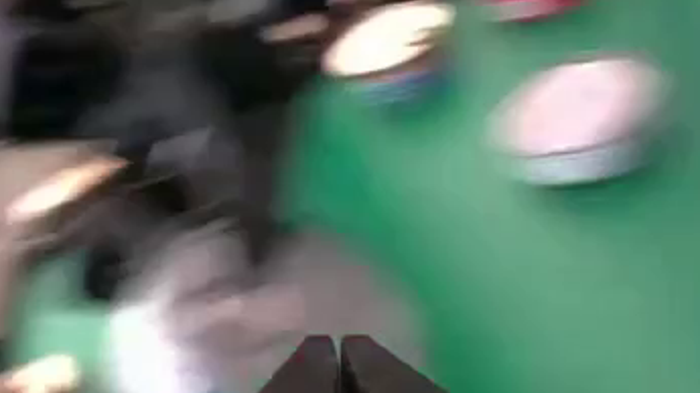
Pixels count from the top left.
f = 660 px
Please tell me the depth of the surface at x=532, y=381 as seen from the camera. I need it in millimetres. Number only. 332
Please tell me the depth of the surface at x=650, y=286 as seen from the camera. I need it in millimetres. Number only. 337
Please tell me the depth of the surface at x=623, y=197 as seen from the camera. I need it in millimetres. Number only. 382
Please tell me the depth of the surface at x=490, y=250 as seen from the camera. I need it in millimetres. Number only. 403
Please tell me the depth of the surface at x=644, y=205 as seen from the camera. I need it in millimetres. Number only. 371
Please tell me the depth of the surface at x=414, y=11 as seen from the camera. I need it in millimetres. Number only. 563
